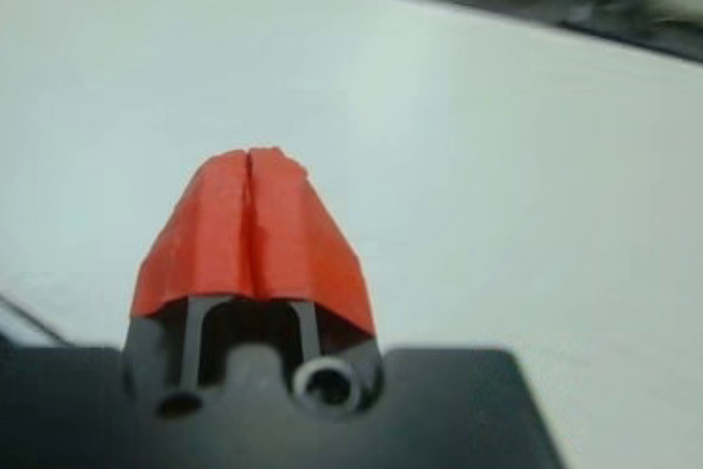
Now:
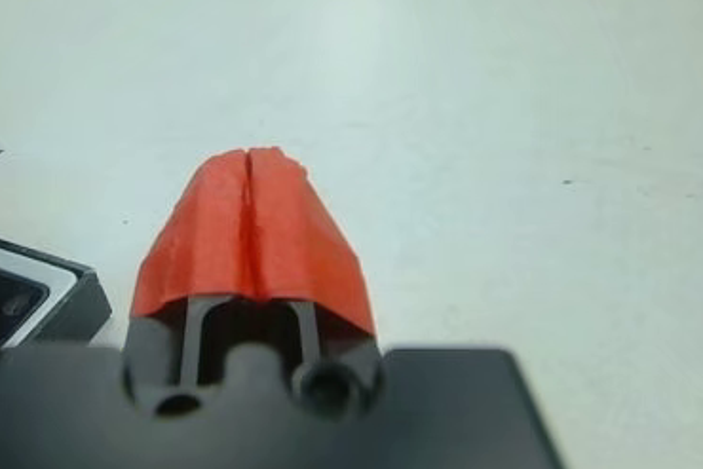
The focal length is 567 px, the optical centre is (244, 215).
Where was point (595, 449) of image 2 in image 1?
out of view
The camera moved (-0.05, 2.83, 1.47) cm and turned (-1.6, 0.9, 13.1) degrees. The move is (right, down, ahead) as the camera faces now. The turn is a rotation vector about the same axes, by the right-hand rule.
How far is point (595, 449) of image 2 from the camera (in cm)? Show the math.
In image 1: out of view, so can't triangulate
Estimated depth: about 12.9 cm
